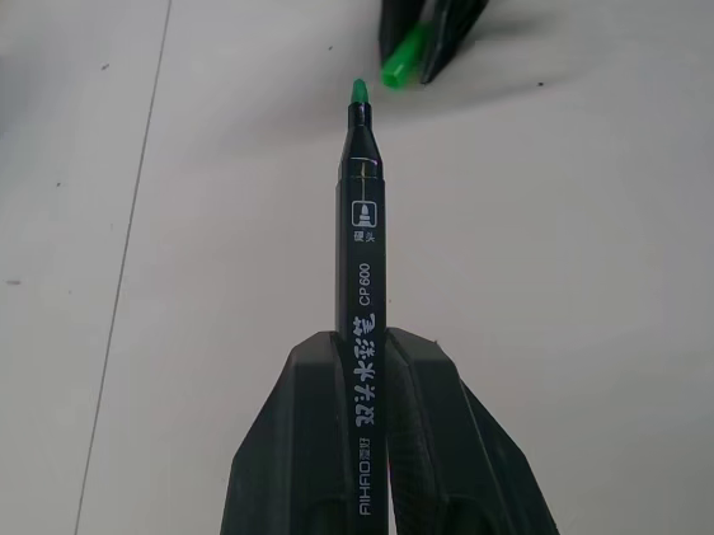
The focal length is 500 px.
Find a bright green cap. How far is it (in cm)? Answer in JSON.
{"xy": [395, 73], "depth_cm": 23.1}
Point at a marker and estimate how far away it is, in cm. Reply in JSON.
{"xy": [361, 202], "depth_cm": 9.9}
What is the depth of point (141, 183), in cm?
31.4
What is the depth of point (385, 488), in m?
0.085
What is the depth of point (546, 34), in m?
0.222
